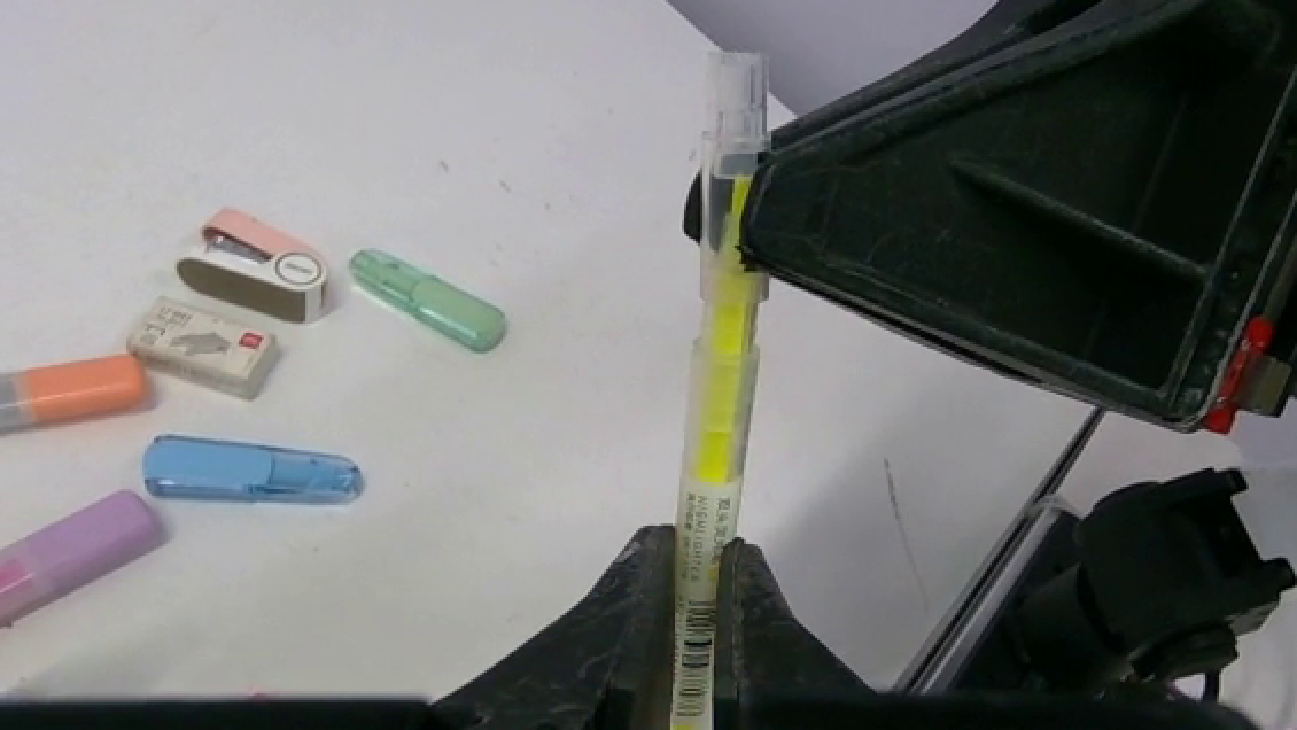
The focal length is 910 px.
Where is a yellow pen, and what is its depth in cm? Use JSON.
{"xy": [726, 359], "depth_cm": 13.4}
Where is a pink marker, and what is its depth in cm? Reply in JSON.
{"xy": [88, 542], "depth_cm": 34.7}
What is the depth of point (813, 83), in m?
0.732
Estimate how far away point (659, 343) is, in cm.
53.5
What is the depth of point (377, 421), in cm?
43.9
